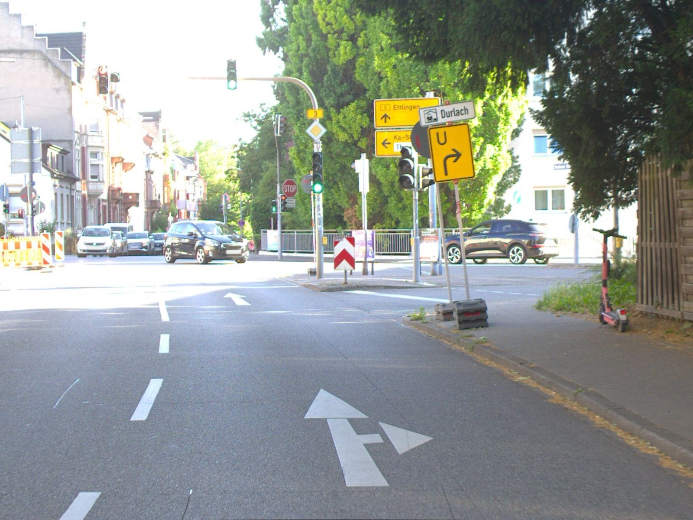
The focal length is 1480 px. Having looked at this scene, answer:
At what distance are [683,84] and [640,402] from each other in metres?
7.82

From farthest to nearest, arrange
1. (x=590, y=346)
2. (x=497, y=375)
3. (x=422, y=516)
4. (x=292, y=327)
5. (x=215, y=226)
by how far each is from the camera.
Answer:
(x=215, y=226), (x=292, y=327), (x=590, y=346), (x=497, y=375), (x=422, y=516)

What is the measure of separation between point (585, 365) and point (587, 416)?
2.62 meters

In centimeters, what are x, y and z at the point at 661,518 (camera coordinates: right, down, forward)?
(155, 126, 733)

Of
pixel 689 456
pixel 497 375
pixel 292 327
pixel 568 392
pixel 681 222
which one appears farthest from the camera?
pixel 292 327

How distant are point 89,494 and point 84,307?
1538 centimetres

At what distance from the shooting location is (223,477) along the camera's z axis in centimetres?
830

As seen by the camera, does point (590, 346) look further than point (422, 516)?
Yes

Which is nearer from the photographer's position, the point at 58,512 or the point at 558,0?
the point at 58,512

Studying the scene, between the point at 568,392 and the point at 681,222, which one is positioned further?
the point at 681,222

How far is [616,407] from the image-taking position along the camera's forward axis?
11.3m

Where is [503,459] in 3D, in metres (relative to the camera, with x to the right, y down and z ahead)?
(0.95, 1.19, 8.95)

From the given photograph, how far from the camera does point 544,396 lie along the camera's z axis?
39.4ft

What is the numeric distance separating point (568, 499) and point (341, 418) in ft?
10.8

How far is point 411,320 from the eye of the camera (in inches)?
790

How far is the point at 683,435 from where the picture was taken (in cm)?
948

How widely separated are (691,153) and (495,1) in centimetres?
263

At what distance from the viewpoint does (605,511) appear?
24.5ft

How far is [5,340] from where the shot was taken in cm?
1706

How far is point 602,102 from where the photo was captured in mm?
18656

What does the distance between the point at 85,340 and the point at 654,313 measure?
22.2ft

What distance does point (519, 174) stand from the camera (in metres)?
68.7

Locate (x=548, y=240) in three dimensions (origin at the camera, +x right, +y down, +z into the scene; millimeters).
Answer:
(7173, -700, 52958)
